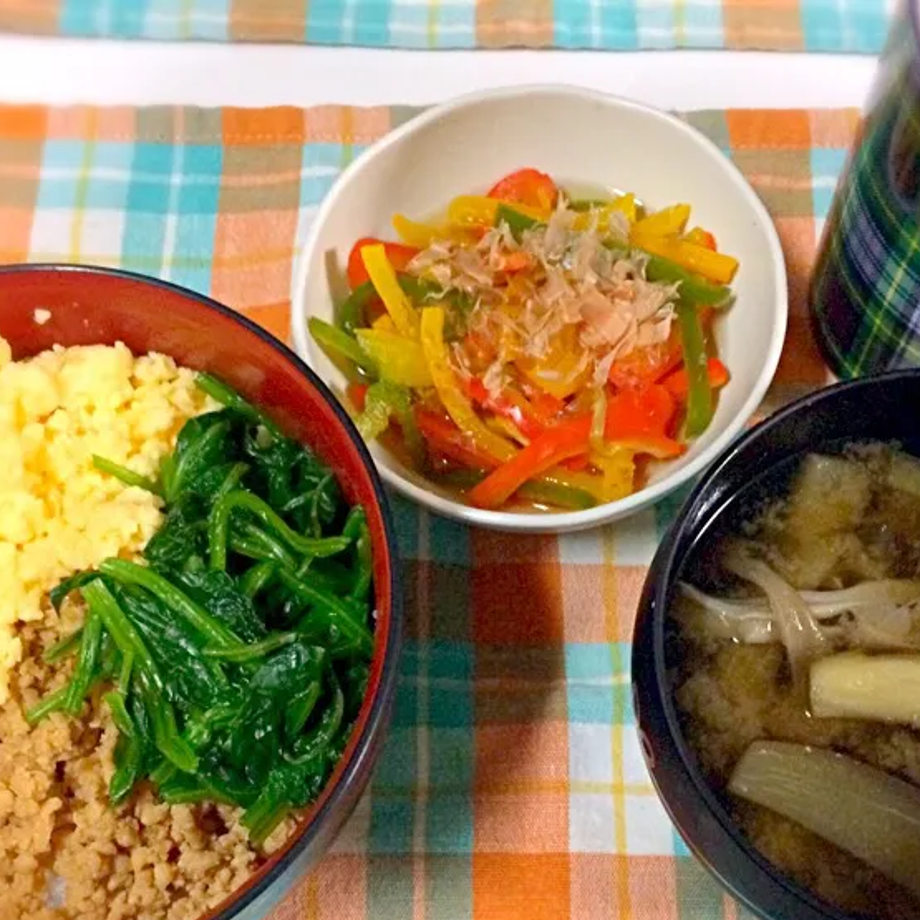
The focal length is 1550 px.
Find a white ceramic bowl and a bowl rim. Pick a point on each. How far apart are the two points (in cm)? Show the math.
White ceramic bowl: pixel (571, 159), depth: about 37.4 cm
Bowl rim: pixel (726, 836), depth: about 27.3 cm
Difference in the image plane: about 14.9 cm
Depth difference = 37.4 - 27.3 = 10.1 cm
Distance = sqrt(difference in the image plane^2 + depth difference^2) = sqrt(14.9^2 + 10.1^2) = 18.0 cm
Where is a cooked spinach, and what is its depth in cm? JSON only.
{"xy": [227, 622], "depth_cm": 30.5}
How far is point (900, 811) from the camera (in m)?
0.291
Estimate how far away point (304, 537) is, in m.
0.309
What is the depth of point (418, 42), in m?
0.408
